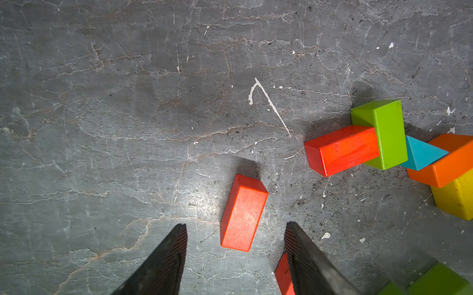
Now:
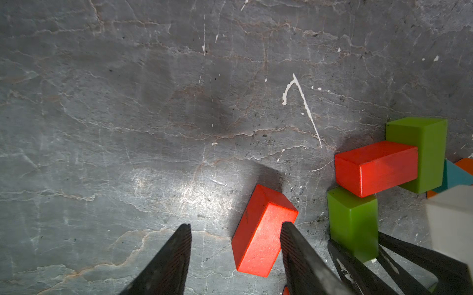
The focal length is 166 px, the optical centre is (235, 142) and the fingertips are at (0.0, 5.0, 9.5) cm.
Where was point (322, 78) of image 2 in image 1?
[281, 78]
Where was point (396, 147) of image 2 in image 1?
[356, 130]
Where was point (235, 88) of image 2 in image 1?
[207, 96]
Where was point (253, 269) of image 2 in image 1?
[235, 244]
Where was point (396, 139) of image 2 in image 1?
[359, 122]
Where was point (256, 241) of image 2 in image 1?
[233, 219]
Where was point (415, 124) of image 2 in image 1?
[370, 107]
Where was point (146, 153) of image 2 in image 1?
[142, 155]
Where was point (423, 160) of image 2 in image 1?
[380, 138]
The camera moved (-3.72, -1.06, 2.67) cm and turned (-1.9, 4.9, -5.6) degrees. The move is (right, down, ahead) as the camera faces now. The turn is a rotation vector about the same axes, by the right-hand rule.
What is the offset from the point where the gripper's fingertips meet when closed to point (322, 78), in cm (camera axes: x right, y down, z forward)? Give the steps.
In image 1: (281, 78)
Lens distortion: small
With the camera's turn undone = (281, 78) rotated by (1.9, -4.9, 5.6) degrees = (273, 77)
Shift in x = 273 - 322 = -49 px
Pixels from centre = 273 - 235 = 38 px
Depth = (focal length × move right - pixels from centre × move ahead) / shift = (166 × (-3.72) - 38 × 2.67) / (-49) = (-617.52 - 101.46) / (-49) = -718.98 / (-49) = 14.7 cm
Right of the camera ≈ 7.7 cm
Down from the camera ≈ -5.3 cm
From the fingertips = (right, down, depth) - fingertips = (7.7, -5.3, 14.7) - (0.0, 5.0, 9.5) = (7.7, -10.3, 5.2) cm
Is that point where the fingertips would close? no
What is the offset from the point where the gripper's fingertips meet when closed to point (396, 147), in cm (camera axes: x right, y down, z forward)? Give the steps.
In image 1: (356, 130)
Lens distortion: small
With the camera's turn undone = (356, 130) rotated by (1.9, -4.9, 5.6) degrees = (336, 136)
Shift in x = 336 - 396 = -60 px
Pixels from centre = 336 - 235 = 101 px
Depth = (focal length × move right - pixels from centre × move ahead) / shift = (166 × (-3.72) - 101 × 2.67) / (-60) = (-617.52 - 269.67) / (-60) = -887.19 / (-60) = 14.8 cm
Right of the camera = (x - centre x) × depth / focal length = (396 - 235) × 14.8 / 166 = 14.4 cm
Down from the camera = (y - centre y) × depth / focal length = (147 - 142) × 14.8 / 166 = 0.4 cm
From the fingertips = (right, down, depth) - fingertips = (14.4, 0.4, 14.8) - (0.0, 5.0, 9.5) = (14.4, -4.6, 5.3) cm
Is that point where the fingertips would close? no
